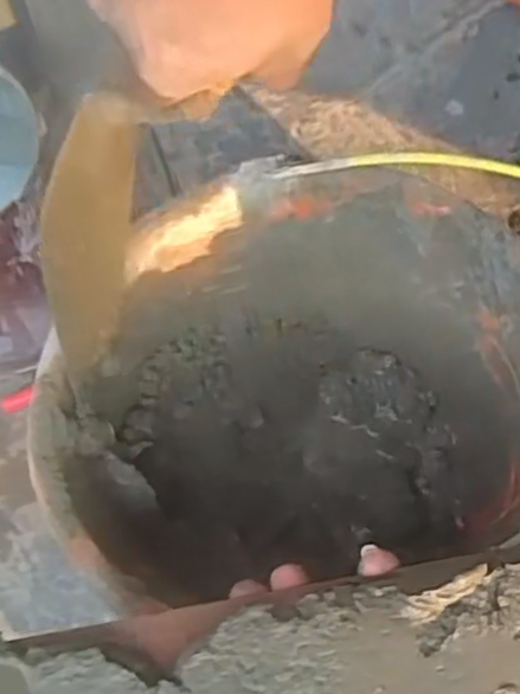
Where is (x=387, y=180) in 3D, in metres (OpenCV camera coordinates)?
(0.071, -0.087, 0.472)

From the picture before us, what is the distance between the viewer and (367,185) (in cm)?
47.5

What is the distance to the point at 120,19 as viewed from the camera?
282 millimetres

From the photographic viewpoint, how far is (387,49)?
2.515 feet

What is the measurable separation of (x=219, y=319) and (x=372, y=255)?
10.4 cm

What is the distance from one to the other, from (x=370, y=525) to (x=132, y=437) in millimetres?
169

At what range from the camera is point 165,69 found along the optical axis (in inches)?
11.27

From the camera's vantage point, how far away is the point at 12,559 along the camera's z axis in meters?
0.58

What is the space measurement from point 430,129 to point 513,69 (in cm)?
9.5

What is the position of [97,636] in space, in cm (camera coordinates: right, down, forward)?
(-6.7, 12.0, 33.0)

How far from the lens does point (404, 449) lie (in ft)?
1.83

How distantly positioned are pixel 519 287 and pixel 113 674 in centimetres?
28.6

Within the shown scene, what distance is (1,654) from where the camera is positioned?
0.32 meters

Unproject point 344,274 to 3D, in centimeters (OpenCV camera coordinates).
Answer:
(5.4, -4.3, 53.6)

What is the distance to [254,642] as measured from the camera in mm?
308

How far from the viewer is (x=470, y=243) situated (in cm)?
46.4

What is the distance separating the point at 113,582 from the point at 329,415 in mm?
238
